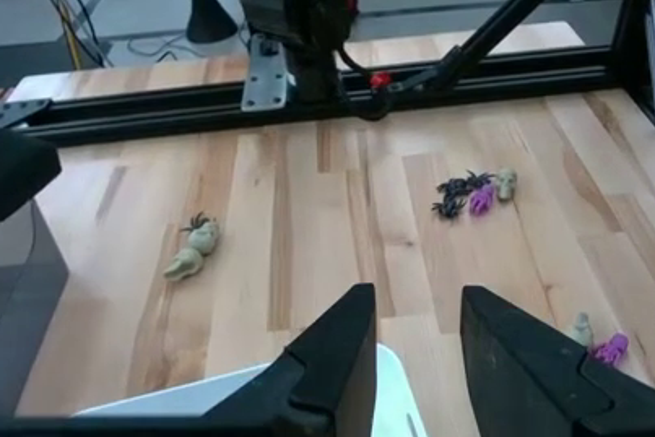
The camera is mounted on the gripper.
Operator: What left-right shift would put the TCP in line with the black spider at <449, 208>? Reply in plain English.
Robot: 5.9 cm to the right, approximately.
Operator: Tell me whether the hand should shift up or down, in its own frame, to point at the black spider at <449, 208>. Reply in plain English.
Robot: To aim directly at the black spider at <449, 208>, the end effector must shift, in its own frame, down.
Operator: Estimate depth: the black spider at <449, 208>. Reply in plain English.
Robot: It's about 48.2 cm away.
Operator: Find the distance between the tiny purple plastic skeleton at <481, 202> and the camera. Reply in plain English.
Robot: 48.0 cm or so.
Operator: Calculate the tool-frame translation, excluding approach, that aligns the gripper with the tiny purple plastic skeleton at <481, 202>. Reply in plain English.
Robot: Go 8.8 cm to the right and 9.6 cm down.
